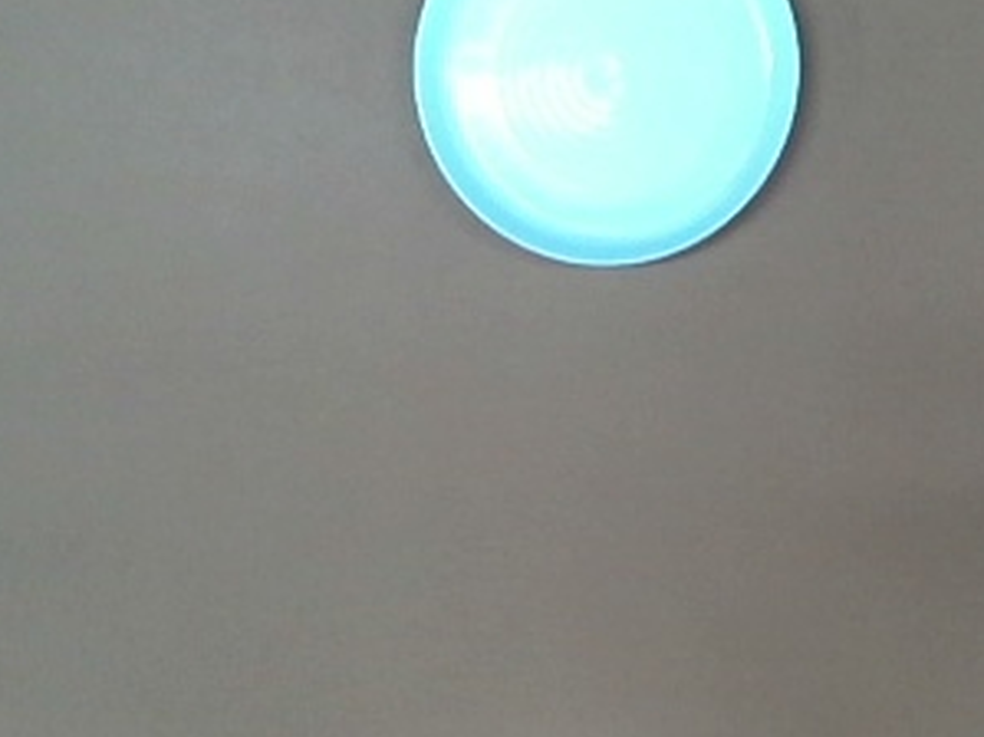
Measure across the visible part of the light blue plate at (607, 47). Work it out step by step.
Actual size ≈ 18.4 cm
Opposite edges: (416, 69), (798, 69)
Size in the image = 798 − 416 = 382 px
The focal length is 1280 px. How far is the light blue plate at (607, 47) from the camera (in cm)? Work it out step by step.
Depth = focal length × actual size ÷ size in the image = 1280 × 18.4 ÷ 382 = 61.7 cm
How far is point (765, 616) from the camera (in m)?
0.658
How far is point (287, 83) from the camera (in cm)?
63.9
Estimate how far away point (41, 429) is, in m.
0.670
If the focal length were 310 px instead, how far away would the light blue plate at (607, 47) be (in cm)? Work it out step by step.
Depth = focal length × actual size ÷ size in the image = 310 × 18.4 ÷ 382 = 14.9 cm
